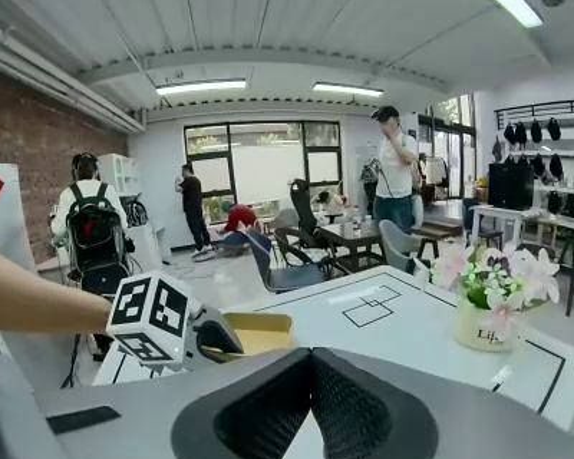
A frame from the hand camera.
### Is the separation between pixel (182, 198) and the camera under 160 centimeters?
No

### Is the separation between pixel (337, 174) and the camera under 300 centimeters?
No

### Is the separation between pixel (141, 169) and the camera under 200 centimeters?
No

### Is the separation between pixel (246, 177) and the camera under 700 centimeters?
Yes

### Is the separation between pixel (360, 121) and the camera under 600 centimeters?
Yes

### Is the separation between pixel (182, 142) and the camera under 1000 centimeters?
Yes

